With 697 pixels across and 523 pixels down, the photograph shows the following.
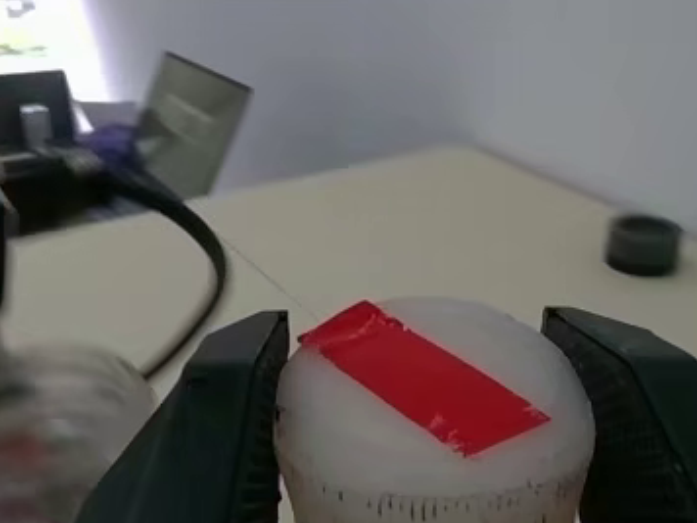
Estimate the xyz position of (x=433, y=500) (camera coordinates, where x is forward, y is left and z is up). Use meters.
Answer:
(0.073, -0.008, -0.023)

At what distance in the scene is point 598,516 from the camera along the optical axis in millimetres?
82

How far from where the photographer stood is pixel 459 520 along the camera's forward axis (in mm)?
74

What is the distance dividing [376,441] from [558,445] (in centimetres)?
1.8

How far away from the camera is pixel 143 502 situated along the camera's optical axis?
63mm

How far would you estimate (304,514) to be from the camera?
3.28 inches

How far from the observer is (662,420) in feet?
0.23

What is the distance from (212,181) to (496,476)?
0.84 metres

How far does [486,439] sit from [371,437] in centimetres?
1.2

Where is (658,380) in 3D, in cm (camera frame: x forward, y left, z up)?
(7.7, -3.1, -1.2)

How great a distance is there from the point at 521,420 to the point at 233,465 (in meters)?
0.03

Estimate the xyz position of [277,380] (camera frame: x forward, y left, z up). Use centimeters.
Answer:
(8.7, 0.8, -1.3)

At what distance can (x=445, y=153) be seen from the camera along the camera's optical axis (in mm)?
843

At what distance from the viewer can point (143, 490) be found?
0.07 meters

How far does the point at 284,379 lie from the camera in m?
0.09

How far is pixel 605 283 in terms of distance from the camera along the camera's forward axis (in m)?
0.59
